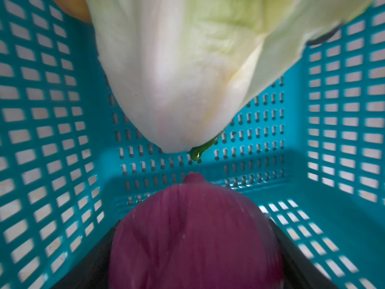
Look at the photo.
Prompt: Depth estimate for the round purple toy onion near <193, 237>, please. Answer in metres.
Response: Around 0.057 metres.

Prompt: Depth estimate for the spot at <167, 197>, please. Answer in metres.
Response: Around 0.066 metres.

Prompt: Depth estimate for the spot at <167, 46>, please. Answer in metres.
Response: Around 0.057 metres.

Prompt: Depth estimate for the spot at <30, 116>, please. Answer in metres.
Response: Around 0.091 metres.

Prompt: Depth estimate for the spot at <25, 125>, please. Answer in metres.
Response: Around 0.088 metres.

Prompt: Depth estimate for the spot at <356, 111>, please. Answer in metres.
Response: Around 0.124 metres.

